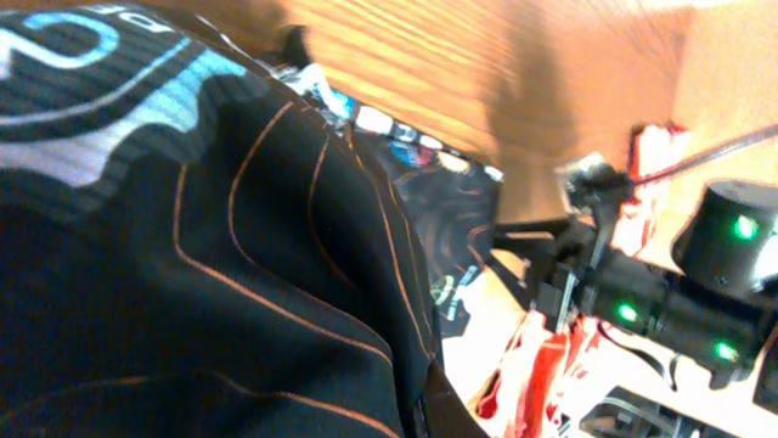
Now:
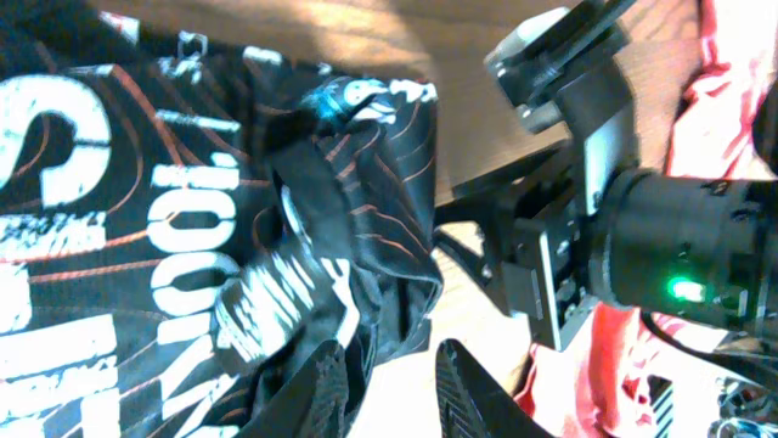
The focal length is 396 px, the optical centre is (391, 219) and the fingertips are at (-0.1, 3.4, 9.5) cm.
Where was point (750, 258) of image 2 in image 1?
[659, 305]
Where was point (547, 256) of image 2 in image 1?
[569, 284]
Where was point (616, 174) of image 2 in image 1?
[606, 250]
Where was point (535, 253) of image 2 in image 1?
[563, 281]
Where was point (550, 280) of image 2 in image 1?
[566, 297]
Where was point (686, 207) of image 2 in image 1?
[637, 275]
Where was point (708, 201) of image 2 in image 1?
[647, 274]
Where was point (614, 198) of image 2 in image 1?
[604, 263]
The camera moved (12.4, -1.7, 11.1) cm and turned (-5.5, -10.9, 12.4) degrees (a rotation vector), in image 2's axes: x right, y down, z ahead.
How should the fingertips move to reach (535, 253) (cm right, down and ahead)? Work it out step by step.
Same point in image 1: (563, 281)
Lens distortion: small
Without the rotation = (563, 281) rotated by (5.5, 10.9, -12.4) degrees = (666, 196)
Parallax in x = 666 - 535 = 131 px
Pixels from centre = 666 - 391 = 275 px
Depth = (focal length * move right - pixels from centre * move ahead) / parallax = (396 * 12.4 - 275 * 11.1) / 131 = (4910.4 - 3052.5) / 131 = 1857.9 / 131 = 14.2 cm
Right of the camera = (x - centre x) * depth / focal length = (535 - 391) * 14.2 / 396 = 5.2 cm
Down from the camera = (y - centre y) * depth / focal length = (253 - 219) * 14.2 / 396 = 1.2 cm
Offset = (right, down, depth) - fingertips = (5.2, 1.2, 14.2) - (-0.1, 3.4, 9.5) = (5.3, -2.2, 4.7) cm
Between the fingers? no
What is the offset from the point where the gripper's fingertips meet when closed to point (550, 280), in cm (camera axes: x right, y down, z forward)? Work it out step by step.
Same point in image 1: (566, 297)
Lens distortion: small
Without the rotation = (566, 297) rotated by (5.5, 10.9, -12.4) degrees = (673, 213)
Parallax in x = 673 - 550 = 123 px
Pixels from centre = 673 - 391 = 282 px
Depth = (focal length * move right - pixels from centre * move ahead) / parallax = (396 * 12.4 - 282 * 11.1) / 123 = (4910.4 - 3130.2) / 123 = 1780.2 / 123 = 14.5 cm
Right of the camera = (x - centre x) * depth / focal length = (550 - 391) * 14.5 / 396 = 5.8 cm
Down from the camera = (y - centre y) * depth / focal length = (280 - 219) * 14.5 / 396 = 2.2 cm
Offset = (right, down, depth) - fingertips = (5.8, 2.2, 14.5) - (-0.1, 3.4, 9.5) = (5.9, -1.2, 5.0) cm
Between the fingers? no
